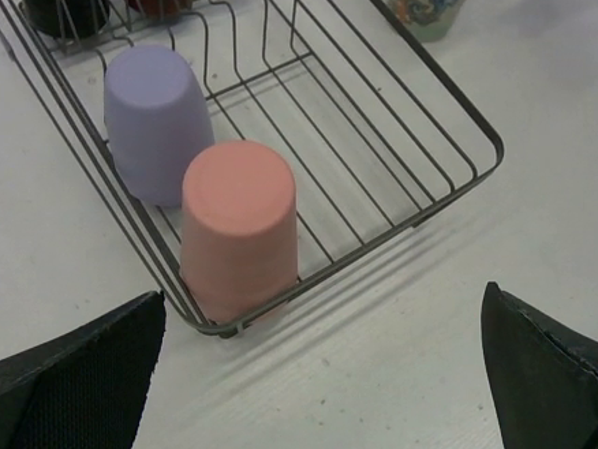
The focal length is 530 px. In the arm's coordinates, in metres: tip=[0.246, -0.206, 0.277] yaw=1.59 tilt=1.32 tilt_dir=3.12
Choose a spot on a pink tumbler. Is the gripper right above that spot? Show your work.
Pink tumbler: pixel (238, 189)
Where the gripper would land: (285, 437)
Error right in the picture ≈ -0.037 m
Error up in the picture ≈ 0.108 m
Picture right, in the arm's axes = (cos(yaw), sin(yaw)) = (cos(1.59), sin(1.59)) = (-0.019, 1.000)
Picture up, in the arm's axes = (-sin(yaw), cos(yaw)) = (-1.000, -0.019)
Move = error right × picture right + error up × picture up = -0.037 × (-0.019, 1.000) + 0.108 × (-1.000, -0.019) = (-0.107, -0.039) m
Target = tip + move = (0.246, -0.206) + (-0.107, -0.039) = (0.139, -0.245) m
Distance to move = √((-0.107)² + (-0.039)²) = 0.114 m
Lined up (within 0.02 m)? 0.114 ≥ 0.02, so no
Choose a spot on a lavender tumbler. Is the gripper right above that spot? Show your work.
Lavender tumbler: pixel (156, 113)
Where the gripper would land: (285, 437)
Error right in the picture ≈ -0.094 m
Error up in the picture ≈ 0.173 m
Picture right, in the arm's axes = (cos(yaw), sin(yaw)) = (cos(1.59), sin(1.59)) = (-0.019, 1.000)
Picture up, in the arm's axes = (-sin(yaw), cos(yaw)) = (-1.000, -0.019)
Move = error right × picture right + error up × picture up = -0.094 × (-0.019, 1.000) + 0.173 × (-1.000, -0.019) = (-0.171, -0.097) m
Target = tip + move = (0.246, -0.206) + (-0.171, -0.097) = (0.075, -0.303) m
Distance to move = √((-0.171)² + (-0.097)²) = 0.197 m
Lined up (within 0.02 m)? 0.197 ≥ 0.02, so no
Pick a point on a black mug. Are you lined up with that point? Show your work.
Black mug: pixel (64, 4)
Where the gripper would land: (285, 437)
Error right in the picture ≈ -0.201 m
Error up in the picture ≈ 0.323 m
Picture right, in the arm's axes = (cos(yaw), sin(yaw)) = (cos(1.59), sin(1.59)) = (-0.019, 1.000)
Picture up, in the arm's axes = (-sin(yaw), cos(yaw)) = (-1.000, -0.019)
Move = error right × picture right + error up × picture up = -0.201 × (-0.019, 1.000) + 0.323 × (-1.000, -0.019) = (-0.319, -0.207) m
Target = tip + move = (0.246, -0.206) + (-0.319, -0.207) = (-0.073, -0.413) m
Distance to move = √((-0.319)² + (-0.207)²) = 0.380 m
Lined up (within 0.02 m)? 0.380 ≥ 0.02, so no
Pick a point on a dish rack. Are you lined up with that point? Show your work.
Dish rack: pixel (310, 70)
Where the gripper would land: (285, 437)
Error right in the picture ≈ 0.006 m
Error up in the picture ≈ 0.336 m
Picture right, in the arm's axes = (cos(yaw), sin(yaw)) = (cos(1.59), sin(1.59)) = (-0.019, 1.000)
Picture up, in the arm's axes = (-sin(yaw), cos(yaw)) = (-1.000, -0.019)
Move = error right × picture right + error up × picture up = 0.006 × (-0.019, 1.000) + 0.336 × (-1.000, -0.019) = (-0.336, 0.000) m
Target = tip + move = (0.246, -0.206) + (-0.336, 0.000) = (-0.090, -0.206) m
Distance to move = √((-0.336)² + 0.000²) = 0.336 m
Lined up (within 0.02 m)? 0.336 ≥ 0.02, so no
